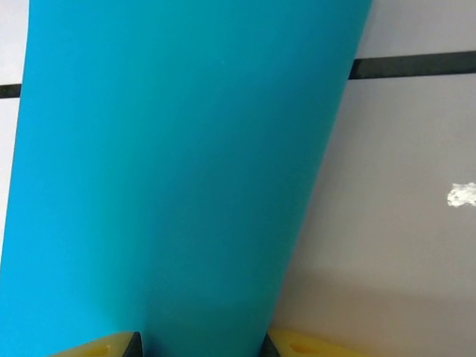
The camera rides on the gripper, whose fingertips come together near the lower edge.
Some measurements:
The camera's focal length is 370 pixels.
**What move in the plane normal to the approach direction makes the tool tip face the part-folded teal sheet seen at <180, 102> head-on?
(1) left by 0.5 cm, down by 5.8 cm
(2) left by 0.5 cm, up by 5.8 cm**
(2) left by 0.5 cm, up by 5.8 cm

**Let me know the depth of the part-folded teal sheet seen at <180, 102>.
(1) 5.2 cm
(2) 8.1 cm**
(2) 8.1 cm

